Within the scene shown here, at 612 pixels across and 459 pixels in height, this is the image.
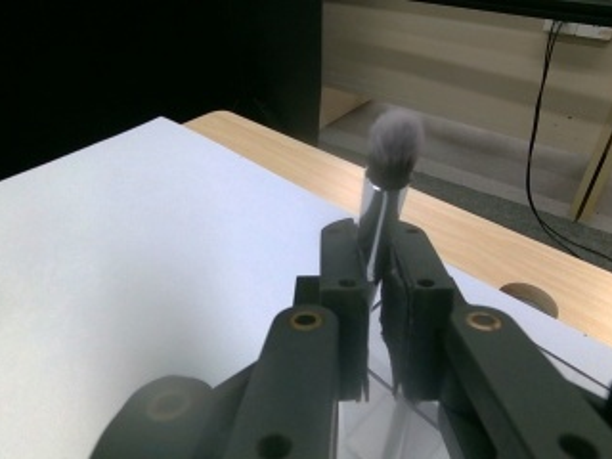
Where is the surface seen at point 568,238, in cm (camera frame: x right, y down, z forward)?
(90.3, 3.0, 136.3)

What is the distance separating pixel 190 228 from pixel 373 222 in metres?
0.358

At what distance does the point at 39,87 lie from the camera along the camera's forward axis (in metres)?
0.843

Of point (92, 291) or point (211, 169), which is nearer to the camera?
point (92, 291)

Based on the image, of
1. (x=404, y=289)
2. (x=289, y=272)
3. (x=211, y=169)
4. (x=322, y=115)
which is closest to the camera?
(x=404, y=289)

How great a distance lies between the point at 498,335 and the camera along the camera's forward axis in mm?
64

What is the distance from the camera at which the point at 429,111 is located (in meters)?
1.506

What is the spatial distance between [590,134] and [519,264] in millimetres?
1100

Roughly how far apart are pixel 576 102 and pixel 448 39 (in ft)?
1.447

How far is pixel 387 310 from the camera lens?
0.294 ft

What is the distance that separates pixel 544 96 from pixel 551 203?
0.435 m

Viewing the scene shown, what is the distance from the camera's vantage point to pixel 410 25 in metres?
1.386

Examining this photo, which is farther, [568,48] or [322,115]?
[322,115]

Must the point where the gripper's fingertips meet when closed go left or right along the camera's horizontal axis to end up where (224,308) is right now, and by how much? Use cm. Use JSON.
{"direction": "left", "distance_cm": 8.0}

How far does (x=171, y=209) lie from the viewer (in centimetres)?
44.6

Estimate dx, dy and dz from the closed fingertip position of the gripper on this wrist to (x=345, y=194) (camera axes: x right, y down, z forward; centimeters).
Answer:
(3.0, -4.7, 36.9)

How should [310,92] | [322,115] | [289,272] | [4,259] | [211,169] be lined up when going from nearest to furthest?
[289,272] < [4,259] < [211,169] < [310,92] < [322,115]

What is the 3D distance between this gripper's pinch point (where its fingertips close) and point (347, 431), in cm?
18.1

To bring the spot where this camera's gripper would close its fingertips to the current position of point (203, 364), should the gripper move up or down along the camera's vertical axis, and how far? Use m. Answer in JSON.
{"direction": "down", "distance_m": 0.089}

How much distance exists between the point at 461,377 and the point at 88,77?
1.016m

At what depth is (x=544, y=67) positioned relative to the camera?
117.0 cm

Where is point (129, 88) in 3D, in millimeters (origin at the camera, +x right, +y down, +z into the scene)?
(-397, -317, 959)

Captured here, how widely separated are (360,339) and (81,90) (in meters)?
0.997

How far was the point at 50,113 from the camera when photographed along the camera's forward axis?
2.873 ft

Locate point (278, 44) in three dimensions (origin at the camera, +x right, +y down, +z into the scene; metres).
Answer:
(-0.077, -0.530, 1.194)

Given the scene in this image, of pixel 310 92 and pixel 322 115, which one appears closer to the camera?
pixel 310 92

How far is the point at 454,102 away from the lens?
1.422 metres
